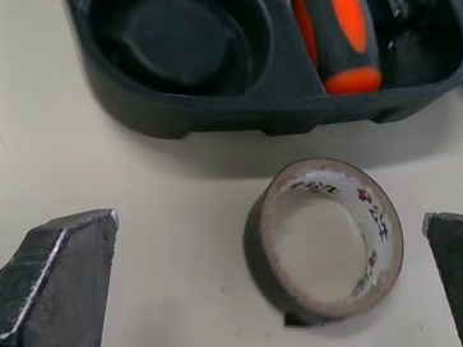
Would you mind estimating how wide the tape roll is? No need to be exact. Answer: around 5 cm
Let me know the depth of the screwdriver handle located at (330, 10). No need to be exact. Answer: around 17 cm
